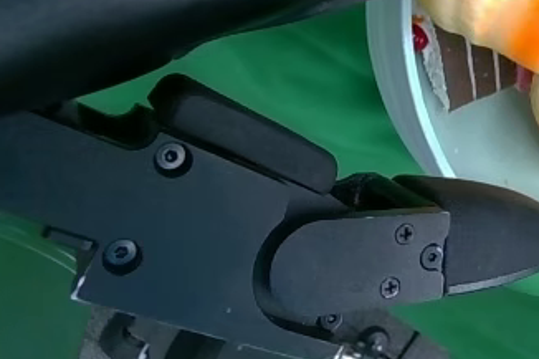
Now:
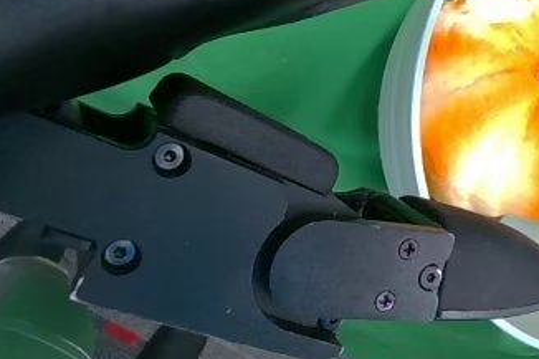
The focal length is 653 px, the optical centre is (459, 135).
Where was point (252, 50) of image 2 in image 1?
out of view
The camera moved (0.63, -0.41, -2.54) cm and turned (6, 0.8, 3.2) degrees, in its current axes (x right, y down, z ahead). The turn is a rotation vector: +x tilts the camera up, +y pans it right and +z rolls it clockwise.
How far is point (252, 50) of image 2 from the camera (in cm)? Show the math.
Same point in image 1: out of view, so can't triangulate
Depth by eye ≈ 29.2 cm
